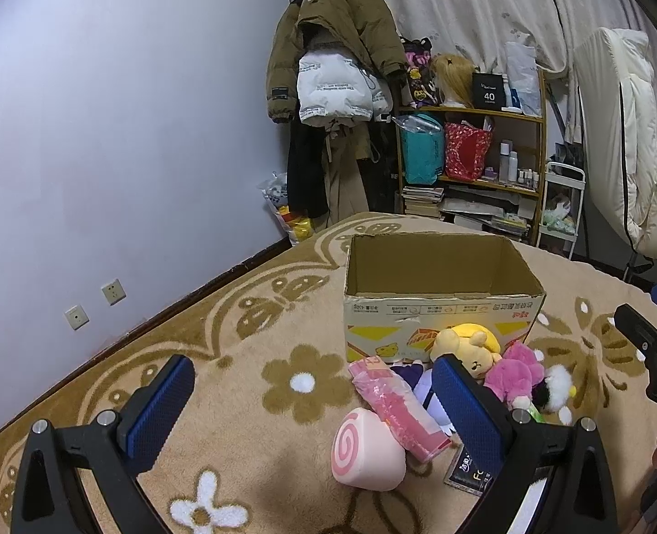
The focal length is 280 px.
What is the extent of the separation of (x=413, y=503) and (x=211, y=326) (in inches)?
15.78

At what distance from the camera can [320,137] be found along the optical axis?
3.866 ft

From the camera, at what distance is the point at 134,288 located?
989mm

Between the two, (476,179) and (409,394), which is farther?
(476,179)

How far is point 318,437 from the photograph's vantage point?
262 mm

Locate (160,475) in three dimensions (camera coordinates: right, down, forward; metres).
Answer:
(-0.186, 0.235, 0.208)

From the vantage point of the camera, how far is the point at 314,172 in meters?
1.245

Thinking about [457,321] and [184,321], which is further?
[184,321]

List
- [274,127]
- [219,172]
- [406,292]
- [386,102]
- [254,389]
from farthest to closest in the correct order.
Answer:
[274,127], [219,172], [386,102], [406,292], [254,389]

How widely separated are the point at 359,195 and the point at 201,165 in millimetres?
753

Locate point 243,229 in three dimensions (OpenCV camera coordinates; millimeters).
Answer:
(-423, -192, 1362)

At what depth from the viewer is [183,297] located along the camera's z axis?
1.192m

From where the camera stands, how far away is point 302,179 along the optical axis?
125.4 centimetres

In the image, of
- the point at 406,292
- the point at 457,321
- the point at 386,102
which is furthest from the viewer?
the point at 386,102

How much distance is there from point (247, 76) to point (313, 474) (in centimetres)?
149.7

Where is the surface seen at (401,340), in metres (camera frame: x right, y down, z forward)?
(0.086, 0.086, 0.314)

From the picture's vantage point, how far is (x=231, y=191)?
125.1cm

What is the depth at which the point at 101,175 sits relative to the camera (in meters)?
0.769

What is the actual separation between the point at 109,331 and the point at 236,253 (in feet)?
2.422

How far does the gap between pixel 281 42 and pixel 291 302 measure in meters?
1.113

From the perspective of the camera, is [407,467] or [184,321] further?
[184,321]

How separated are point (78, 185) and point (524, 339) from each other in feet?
4.318

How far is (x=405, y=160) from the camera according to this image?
1.194 meters
